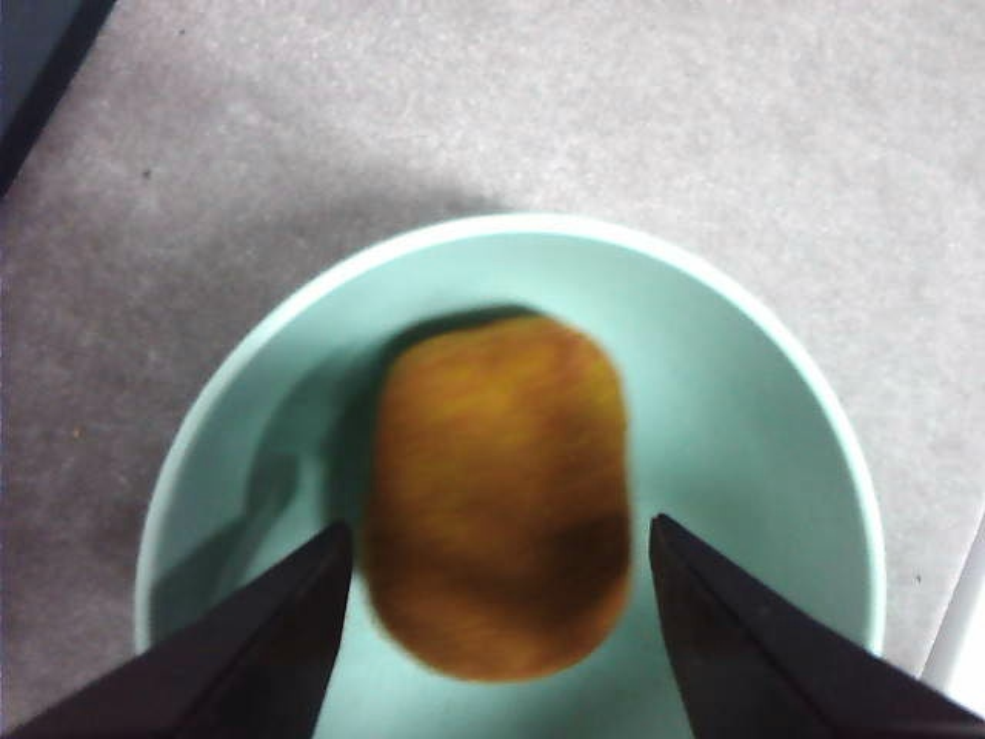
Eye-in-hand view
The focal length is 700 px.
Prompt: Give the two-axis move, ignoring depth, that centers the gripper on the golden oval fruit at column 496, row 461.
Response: left 2 millimetres; up 14 millimetres

